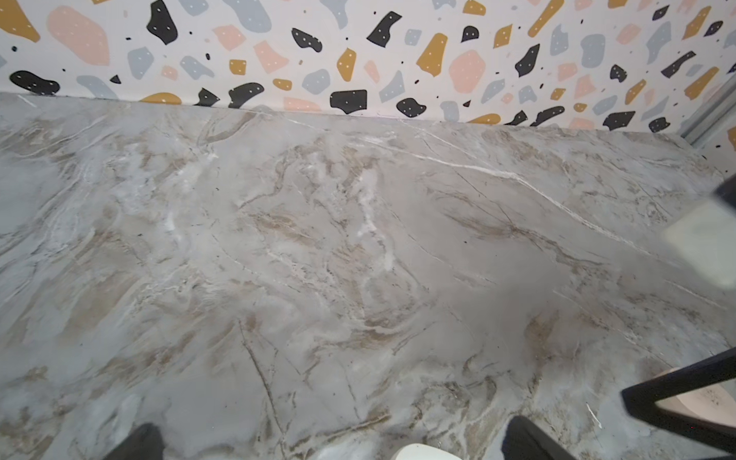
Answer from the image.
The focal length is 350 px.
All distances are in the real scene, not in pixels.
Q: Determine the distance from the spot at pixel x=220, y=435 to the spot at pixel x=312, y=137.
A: About 333 millimetres
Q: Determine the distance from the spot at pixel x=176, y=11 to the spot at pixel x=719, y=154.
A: About 920 millimetres
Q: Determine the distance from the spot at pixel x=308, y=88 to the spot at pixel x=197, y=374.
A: About 384 millimetres
